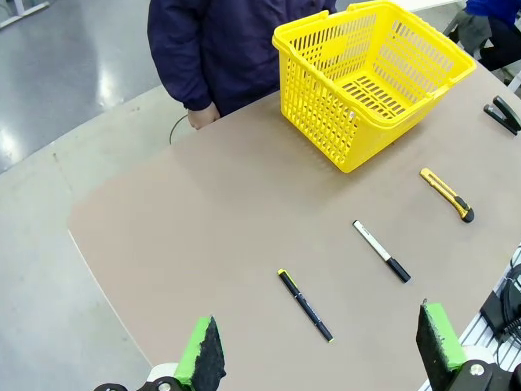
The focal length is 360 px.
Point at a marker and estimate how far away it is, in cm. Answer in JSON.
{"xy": [381, 250], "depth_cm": 59.9}
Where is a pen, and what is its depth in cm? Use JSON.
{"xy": [306, 305], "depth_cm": 52.8}
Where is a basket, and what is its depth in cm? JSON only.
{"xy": [376, 64], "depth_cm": 79.5}
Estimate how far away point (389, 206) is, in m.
0.65
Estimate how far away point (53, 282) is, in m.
1.28
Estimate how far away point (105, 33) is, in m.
2.07
